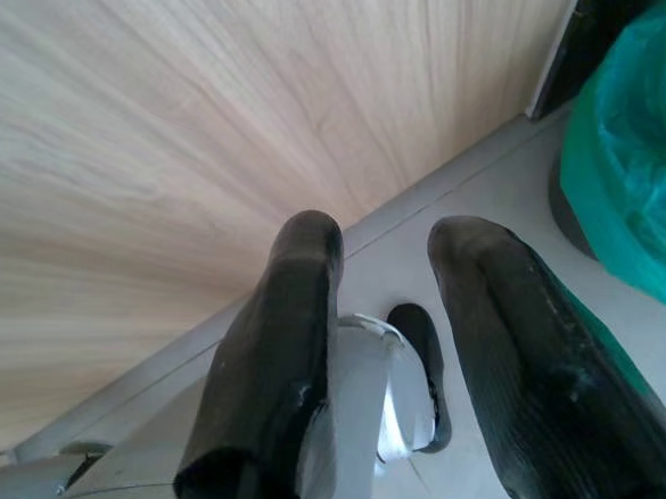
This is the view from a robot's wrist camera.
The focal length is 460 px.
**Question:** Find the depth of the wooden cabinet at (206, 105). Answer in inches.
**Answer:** Its depth is about 11.1 inches.

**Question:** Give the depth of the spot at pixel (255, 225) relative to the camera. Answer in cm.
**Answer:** It's 45.3 centimetres away.

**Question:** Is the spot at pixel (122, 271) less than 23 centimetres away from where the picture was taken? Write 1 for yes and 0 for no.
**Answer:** 0

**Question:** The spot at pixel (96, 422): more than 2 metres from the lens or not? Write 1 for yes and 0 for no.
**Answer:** 0

